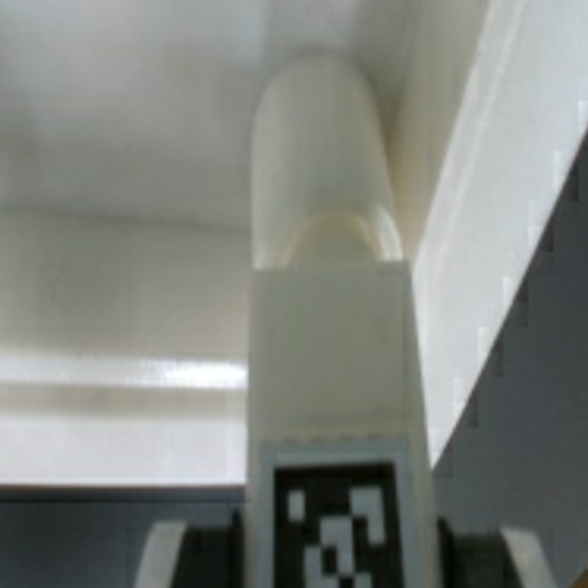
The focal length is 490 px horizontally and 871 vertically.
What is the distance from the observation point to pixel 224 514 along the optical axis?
219 mm

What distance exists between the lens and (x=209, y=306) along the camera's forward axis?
0.13 metres

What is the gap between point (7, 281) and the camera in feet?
0.40

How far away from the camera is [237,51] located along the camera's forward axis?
0.11 meters

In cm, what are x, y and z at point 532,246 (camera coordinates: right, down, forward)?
(5.3, -0.6, 11.0)

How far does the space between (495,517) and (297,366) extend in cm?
19.7

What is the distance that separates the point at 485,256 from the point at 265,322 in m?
0.06

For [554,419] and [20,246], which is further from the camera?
[554,419]

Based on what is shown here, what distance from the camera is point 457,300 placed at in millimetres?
117

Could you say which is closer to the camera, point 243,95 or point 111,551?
point 243,95

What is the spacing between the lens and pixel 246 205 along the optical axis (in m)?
0.13

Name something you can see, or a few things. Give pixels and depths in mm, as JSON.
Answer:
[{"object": "held leg", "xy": [334, 328], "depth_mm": 78}]

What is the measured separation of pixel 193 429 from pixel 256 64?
54mm

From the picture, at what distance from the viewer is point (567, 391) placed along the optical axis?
0.635 feet

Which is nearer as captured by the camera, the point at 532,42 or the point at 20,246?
the point at 532,42

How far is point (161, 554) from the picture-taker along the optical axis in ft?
0.26

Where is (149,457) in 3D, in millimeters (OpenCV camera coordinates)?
(-38, 24, 131)
